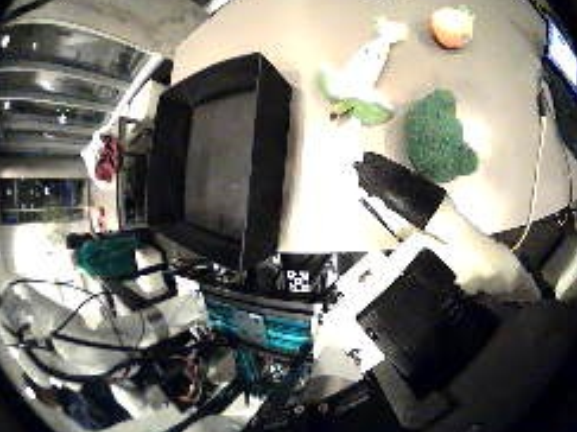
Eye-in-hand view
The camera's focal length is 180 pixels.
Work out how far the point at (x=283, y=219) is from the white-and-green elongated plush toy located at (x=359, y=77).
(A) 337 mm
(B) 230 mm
A
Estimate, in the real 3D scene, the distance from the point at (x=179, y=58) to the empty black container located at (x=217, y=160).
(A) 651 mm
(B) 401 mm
A
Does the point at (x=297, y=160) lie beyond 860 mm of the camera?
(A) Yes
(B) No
B
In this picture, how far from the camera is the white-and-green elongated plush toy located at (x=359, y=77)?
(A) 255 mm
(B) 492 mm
A
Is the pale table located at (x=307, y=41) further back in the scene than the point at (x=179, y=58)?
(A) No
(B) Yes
A
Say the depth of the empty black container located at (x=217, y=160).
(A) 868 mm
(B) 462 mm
B
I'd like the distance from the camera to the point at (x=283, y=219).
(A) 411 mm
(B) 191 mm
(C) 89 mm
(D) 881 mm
A
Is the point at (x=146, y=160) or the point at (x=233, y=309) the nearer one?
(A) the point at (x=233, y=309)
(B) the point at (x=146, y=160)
A
